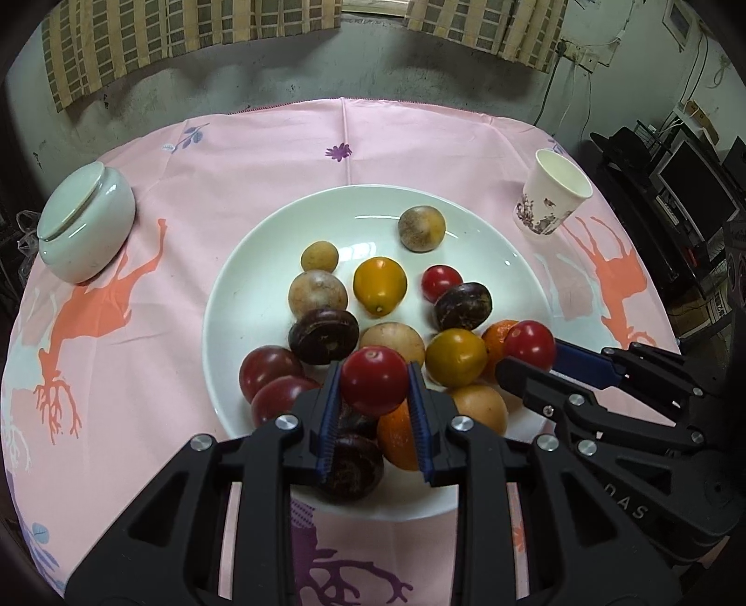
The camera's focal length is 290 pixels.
camera range to the small round tan fruit at (420, 223): 22.7 centimeters
the red tomato at (374, 379) - width: 2.7 centimeters
the small round tan fruit at (420, 223) - width: 4.0 centimeters
